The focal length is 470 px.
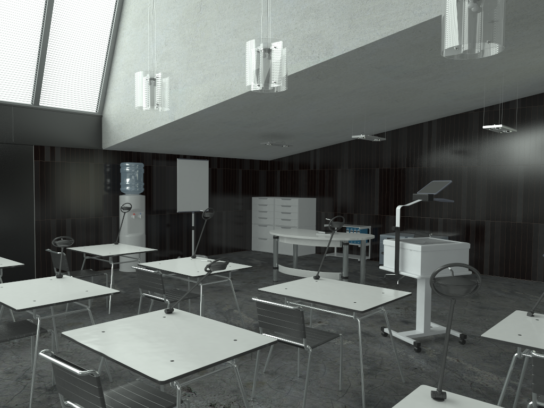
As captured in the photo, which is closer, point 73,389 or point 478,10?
point 73,389

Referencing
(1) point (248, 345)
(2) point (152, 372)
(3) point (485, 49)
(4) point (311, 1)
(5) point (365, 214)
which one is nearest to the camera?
(2) point (152, 372)

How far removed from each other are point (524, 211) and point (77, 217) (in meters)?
6.89

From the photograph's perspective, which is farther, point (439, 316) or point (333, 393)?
point (439, 316)

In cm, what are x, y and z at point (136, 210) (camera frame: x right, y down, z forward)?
(-220, 11, 764)

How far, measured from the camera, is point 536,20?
428 cm

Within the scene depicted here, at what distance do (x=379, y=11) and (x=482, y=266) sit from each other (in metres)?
4.94

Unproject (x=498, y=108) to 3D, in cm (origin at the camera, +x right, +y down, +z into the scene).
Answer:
(355, -151, 741)

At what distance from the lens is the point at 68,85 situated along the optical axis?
7119 mm

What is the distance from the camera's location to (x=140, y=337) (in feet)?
7.83

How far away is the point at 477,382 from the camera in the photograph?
3.47 m

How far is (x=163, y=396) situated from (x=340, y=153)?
759 centimetres

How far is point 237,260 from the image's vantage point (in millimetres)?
8882

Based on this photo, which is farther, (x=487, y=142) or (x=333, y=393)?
(x=487, y=142)

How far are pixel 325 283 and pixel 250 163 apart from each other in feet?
22.0

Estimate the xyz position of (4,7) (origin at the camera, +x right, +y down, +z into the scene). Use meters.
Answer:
(-3.51, -2.58, 6.18)

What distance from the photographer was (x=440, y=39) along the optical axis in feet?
14.7

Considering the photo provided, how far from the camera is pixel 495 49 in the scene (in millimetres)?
2929

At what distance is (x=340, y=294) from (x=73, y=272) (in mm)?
3459

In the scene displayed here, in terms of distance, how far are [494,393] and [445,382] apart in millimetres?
330

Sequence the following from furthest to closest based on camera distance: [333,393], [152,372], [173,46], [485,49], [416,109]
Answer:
1. [416,109]
2. [173,46]
3. [333,393]
4. [485,49]
5. [152,372]

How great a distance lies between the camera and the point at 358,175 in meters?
9.10

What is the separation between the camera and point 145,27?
6815mm
